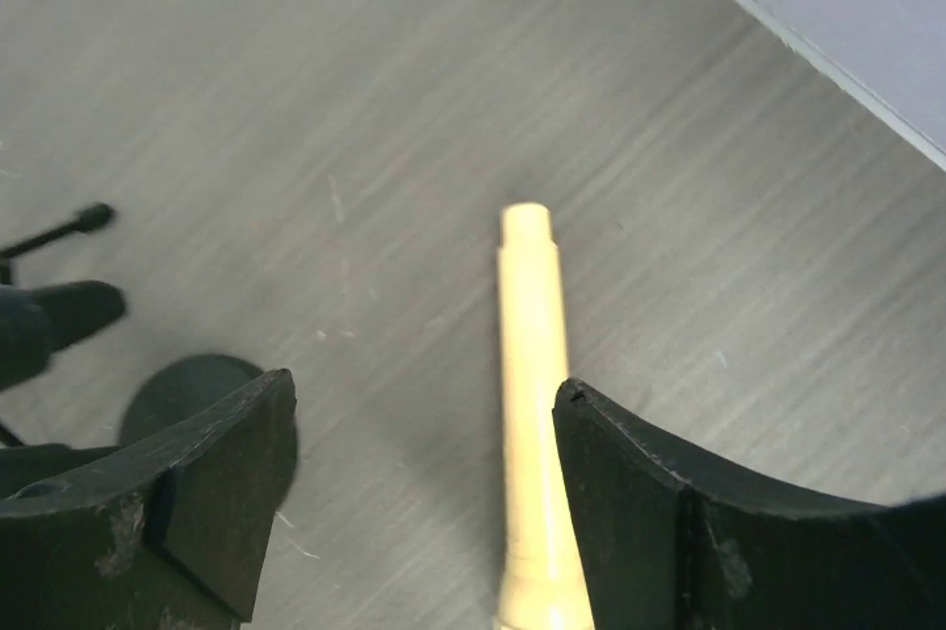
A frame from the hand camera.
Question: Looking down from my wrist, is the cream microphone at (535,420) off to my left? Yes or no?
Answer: No.

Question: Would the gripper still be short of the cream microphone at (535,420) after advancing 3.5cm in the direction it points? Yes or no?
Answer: Yes.

